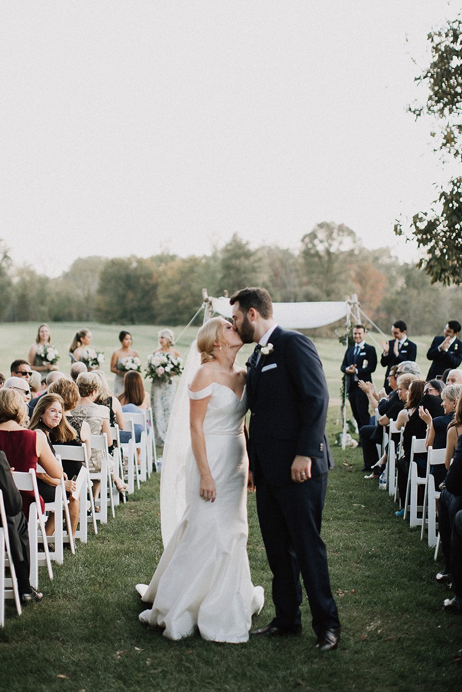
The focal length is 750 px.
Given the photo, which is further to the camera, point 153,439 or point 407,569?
point 153,439

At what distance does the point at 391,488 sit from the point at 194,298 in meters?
32.1

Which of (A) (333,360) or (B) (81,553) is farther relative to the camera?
(A) (333,360)

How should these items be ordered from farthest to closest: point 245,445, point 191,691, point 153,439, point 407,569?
point 153,439, point 407,569, point 245,445, point 191,691

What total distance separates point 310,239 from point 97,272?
496 inches

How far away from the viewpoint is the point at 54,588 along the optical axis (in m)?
5.49

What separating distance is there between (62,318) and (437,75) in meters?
33.6

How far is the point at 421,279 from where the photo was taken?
3986 centimetres

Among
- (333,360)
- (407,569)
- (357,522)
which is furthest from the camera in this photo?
(333,360)

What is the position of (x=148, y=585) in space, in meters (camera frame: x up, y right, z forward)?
(-1.73, -0.60, 5.46)

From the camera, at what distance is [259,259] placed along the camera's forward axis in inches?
1658

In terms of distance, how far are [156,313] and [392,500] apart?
3317cm

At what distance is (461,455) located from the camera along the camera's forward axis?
5040 mm

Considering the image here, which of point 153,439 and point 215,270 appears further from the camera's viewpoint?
point 215,270

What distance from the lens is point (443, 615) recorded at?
4980 mm

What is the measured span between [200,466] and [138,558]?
2.19 metres

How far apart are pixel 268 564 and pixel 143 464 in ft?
13.2

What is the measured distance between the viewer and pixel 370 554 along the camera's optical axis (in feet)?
21.4

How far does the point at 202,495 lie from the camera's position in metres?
4.52

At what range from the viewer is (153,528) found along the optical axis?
292 inches

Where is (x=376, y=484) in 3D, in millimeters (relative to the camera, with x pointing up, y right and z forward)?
(-1771, 1861, 9623)

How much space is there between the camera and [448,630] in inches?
185

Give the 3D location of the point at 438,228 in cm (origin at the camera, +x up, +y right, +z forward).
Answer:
(153, 271, 976)
